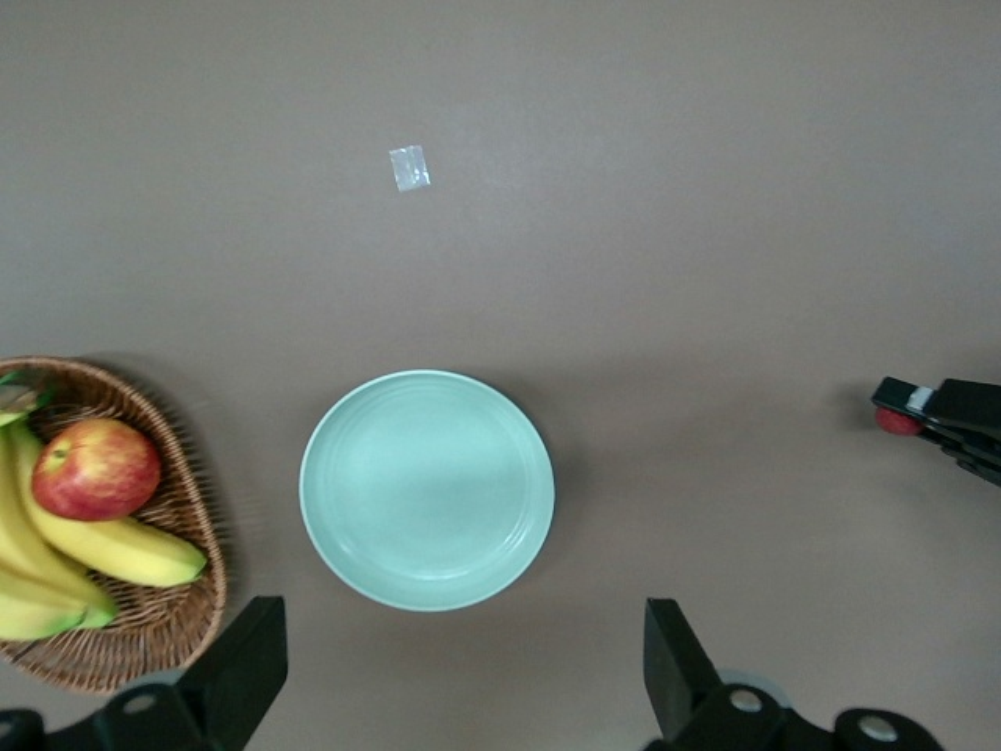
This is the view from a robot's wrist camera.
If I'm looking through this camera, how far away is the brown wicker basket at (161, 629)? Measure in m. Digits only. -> 0.505
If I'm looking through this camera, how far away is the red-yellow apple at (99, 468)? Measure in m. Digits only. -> 0.416
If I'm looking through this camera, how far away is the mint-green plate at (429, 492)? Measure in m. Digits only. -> 0.492
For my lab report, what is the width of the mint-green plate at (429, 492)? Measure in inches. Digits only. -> 7.8
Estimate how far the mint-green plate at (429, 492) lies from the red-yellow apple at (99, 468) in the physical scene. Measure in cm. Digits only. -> 23.4
